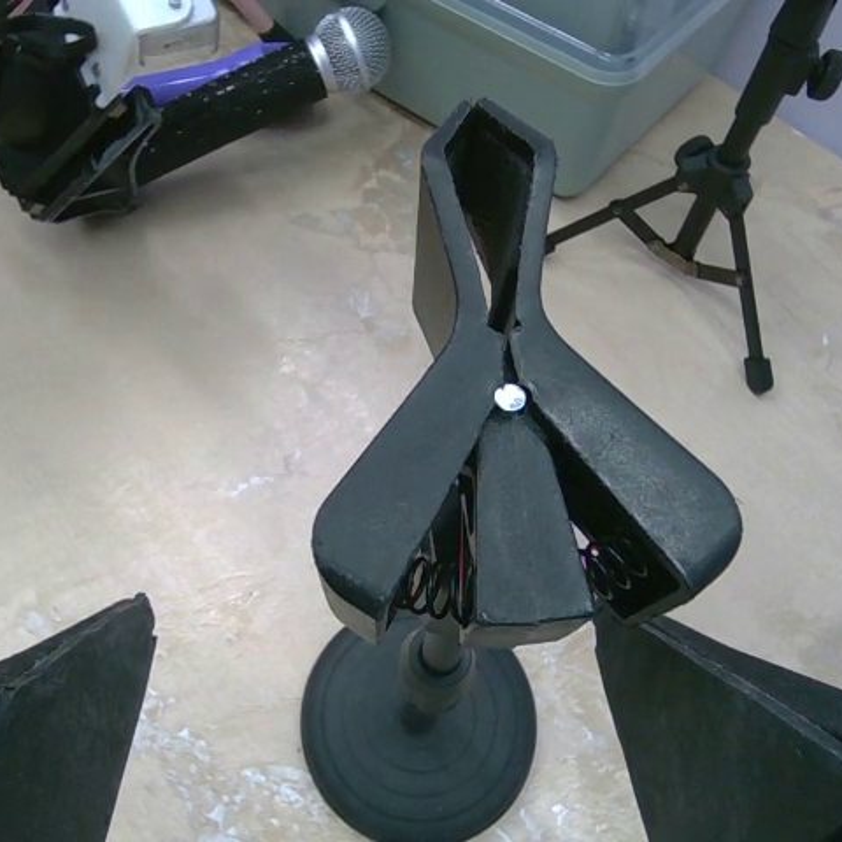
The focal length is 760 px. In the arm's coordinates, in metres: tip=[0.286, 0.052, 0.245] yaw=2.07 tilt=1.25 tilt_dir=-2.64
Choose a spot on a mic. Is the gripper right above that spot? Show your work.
Mic: pixel (323, 65)
Where the gripper would land: (373, 617)
Offset right in the picture: about -0.030 m
Offset up in the picture: about 0.389 m
Picture right, in the arm's axes = (cos(yaw), sin(yaw)) = (cos(2.07), sin(2.07)) = (-0.479, 0.878)
Picture up, in the arm's axes = (-sin(yaw), cos(yaw)) = (-0.878, -0.479)
Move = offset right * picture right + offset up * picture up = -0.030 * (-0.479, 0.878) + 0.389 * (-0.878, -0.479) = (-0.327, -0.213) m
Goal = tip + move = (0.286, 0.052) + (-0.327, -0.213) = (-0.041, -0.161) m
Distance to move = sqrt((-0.327)^2 + (-0.213)^2) = 0.390 m
Lined up (within 0.02 m)? 0.390 >= 0.02, so no
